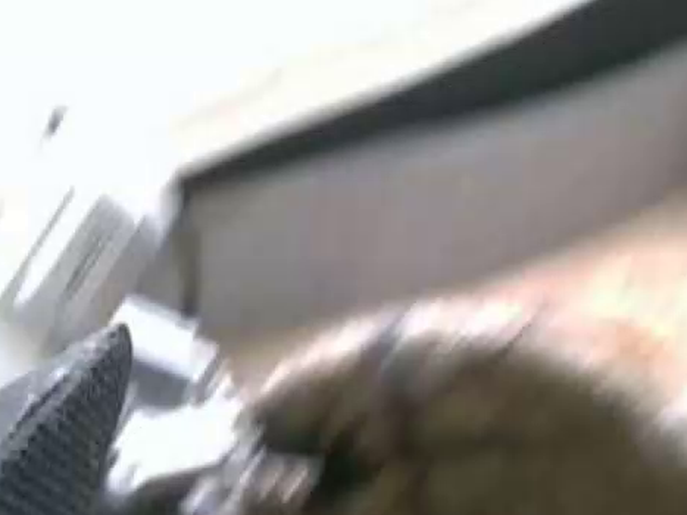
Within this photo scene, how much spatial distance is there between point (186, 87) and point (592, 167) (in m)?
0.60

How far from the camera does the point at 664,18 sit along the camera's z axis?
1.05m

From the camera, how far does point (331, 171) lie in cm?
89.0

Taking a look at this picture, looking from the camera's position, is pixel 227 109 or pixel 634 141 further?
pixel 634 141

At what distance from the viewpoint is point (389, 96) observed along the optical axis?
0.88m

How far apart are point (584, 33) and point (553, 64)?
0.05 meters

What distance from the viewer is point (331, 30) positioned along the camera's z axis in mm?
802

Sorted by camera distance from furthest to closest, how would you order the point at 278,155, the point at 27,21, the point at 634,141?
the point at 634,141, the point at 278,155, the point at 27,21

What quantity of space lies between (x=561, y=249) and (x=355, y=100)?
40.8cm

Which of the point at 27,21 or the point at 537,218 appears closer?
the point at 27,21

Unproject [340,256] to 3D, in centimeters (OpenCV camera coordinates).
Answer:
(-0.3, 0.1, 94.3)

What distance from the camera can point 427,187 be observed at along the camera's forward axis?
94.1cm

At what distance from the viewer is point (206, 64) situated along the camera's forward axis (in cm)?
74.3

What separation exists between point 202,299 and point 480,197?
38.0cm

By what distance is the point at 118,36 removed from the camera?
28.03 inches

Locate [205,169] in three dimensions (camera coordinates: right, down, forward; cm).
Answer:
(-15.5, -7.2, 83.2)

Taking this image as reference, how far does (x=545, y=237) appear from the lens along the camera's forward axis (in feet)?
3.44

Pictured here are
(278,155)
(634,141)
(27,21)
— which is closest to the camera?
(27,21)

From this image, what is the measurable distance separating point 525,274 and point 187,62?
0.56 metres

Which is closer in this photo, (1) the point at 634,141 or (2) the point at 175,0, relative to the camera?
(2) the point at 175,0

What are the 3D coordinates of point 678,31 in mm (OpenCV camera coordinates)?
(500, -252, 1070)

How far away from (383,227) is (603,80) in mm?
369

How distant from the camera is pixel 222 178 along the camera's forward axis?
0.84m
